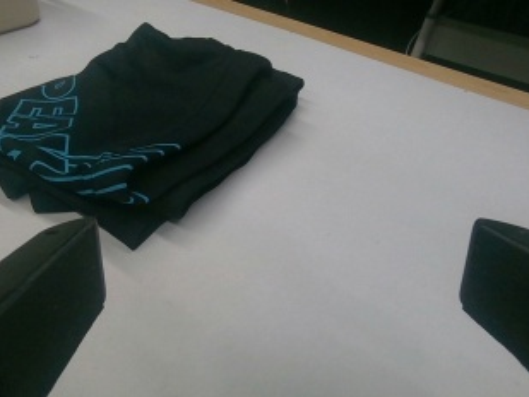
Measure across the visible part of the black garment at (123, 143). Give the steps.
True size: about 22.3 cm
Endpoints: (6, 195), (283, 72)
Size in the image = sqrt((283 - 6)^2 + (195 - 72)^2) = 303 px
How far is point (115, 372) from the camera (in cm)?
15.1
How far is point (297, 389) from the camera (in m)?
0.15
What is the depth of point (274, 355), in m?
0.16
